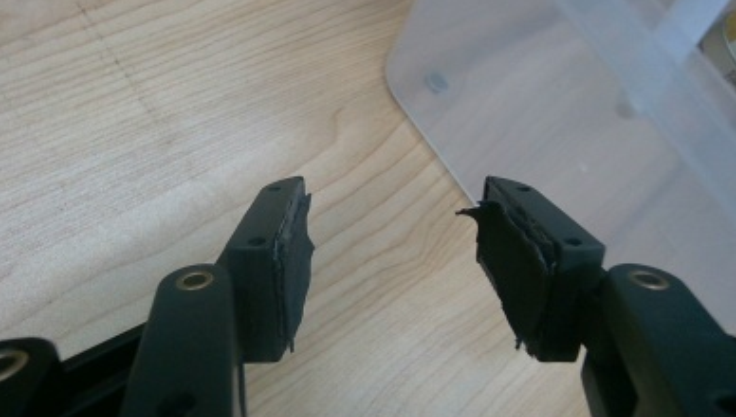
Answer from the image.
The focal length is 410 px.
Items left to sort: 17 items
What is the direct line distance between point <412, 402> and point <408, 33> (mm)? Reply in plain English. Answer: 151 millimetres
Say how far the bench at <105, 131> is from point <63, 99>. (Unit: mm) Reply in plain English. Answer: Straight line: 20 millimetres.
Which lies at the greater depth: point <412, 402> or point <676, 182>? Reply in plain English. Answer: It would be point <412, 402>.
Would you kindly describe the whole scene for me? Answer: A black two-fingered gripper is open above a light wooden surface, with nothing between its fingers. A translucent plastic container sits at the upper right, and part of another object is just visible in the top right corner.
Find the distance between the bench at <105, 131> and the camera. (Unit: mm) Reply in plain English. Answer: The bench at <105, 131> sits about 157 millimetres away.
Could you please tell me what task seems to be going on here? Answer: Unclear; the open gripper holds nothing
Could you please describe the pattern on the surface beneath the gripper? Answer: It has a wavy wood grain pattern.
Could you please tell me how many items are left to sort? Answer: 17 items
